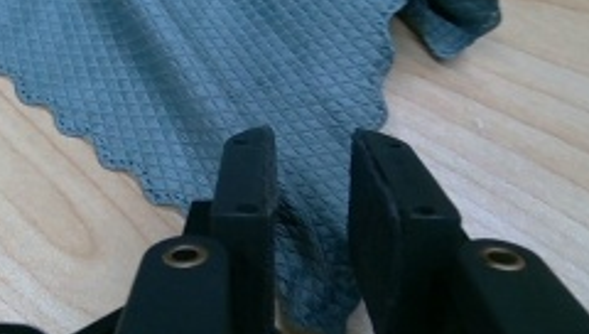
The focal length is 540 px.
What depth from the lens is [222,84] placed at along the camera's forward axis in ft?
0.367

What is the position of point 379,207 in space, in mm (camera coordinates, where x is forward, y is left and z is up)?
(80, -12, -6)

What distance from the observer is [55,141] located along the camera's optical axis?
12.0 cm

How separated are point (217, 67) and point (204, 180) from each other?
1.08 inches

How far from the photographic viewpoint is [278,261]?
9.7 cm

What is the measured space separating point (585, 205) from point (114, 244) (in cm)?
10.5

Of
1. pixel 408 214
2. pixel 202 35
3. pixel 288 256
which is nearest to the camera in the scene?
pixel 408 214

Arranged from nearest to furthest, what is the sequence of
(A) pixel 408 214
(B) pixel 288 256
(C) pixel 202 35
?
1. (A) pixel 408 214
2. (B) pixel 288 256
3. (C) pixel 202 35

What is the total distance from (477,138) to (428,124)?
0.012m

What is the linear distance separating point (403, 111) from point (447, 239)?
0.207 feet

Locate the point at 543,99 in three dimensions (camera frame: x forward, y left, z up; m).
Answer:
(0.135, -0.062, 0.017)

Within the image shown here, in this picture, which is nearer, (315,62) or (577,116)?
(315,62)

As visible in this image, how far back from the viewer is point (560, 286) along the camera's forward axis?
0.064 meters

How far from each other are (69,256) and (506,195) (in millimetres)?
97

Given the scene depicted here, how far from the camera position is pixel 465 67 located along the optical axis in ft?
0.449

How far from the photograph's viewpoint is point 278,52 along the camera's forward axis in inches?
4.57

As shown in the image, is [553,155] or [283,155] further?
[553,155]

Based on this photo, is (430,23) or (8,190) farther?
(430,23)

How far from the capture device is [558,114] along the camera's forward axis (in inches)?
5.25

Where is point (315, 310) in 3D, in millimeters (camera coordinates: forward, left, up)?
(97, -4, -26)

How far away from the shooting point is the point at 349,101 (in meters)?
0.109

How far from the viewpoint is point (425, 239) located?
0.071m
